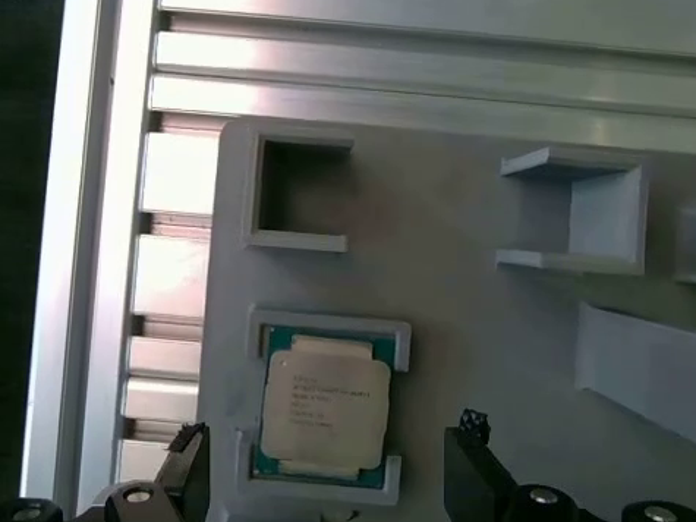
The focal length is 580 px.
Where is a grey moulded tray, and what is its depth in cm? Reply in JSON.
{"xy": [583, 197], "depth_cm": 20.9}
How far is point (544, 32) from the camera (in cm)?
22.7
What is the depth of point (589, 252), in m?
0.204
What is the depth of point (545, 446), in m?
0.217
